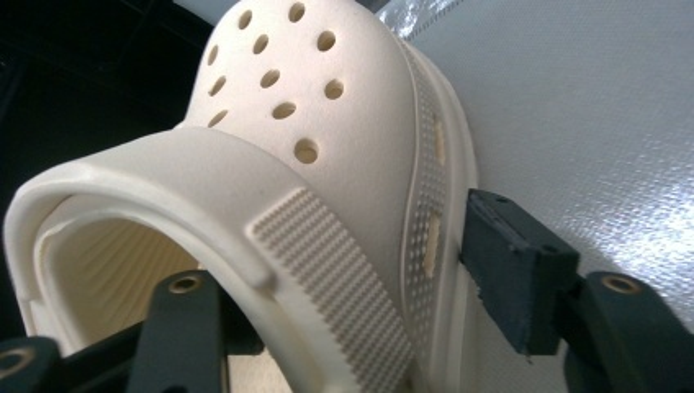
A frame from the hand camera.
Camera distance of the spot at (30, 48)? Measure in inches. 43 in.
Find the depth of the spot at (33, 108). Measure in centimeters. 111 cm.
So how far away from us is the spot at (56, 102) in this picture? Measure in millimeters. 1155 mm.
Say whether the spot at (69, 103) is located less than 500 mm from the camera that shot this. No.
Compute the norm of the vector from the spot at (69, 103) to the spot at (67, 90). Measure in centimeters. 4 cm.
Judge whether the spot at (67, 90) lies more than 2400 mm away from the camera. No.
